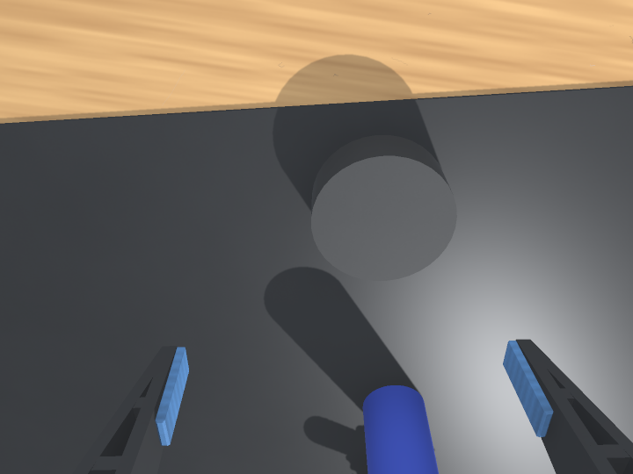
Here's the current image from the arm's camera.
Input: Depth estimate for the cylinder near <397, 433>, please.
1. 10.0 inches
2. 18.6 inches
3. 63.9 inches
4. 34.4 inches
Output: 1
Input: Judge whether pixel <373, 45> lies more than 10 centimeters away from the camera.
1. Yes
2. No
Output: 1
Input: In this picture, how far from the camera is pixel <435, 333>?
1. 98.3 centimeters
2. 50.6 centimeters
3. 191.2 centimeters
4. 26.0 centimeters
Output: 4
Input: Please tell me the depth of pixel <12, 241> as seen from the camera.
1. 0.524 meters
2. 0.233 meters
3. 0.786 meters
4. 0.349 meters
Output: 2
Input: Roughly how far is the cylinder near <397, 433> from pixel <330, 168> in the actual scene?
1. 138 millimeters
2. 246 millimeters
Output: 1
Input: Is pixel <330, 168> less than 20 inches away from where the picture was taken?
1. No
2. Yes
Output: 2
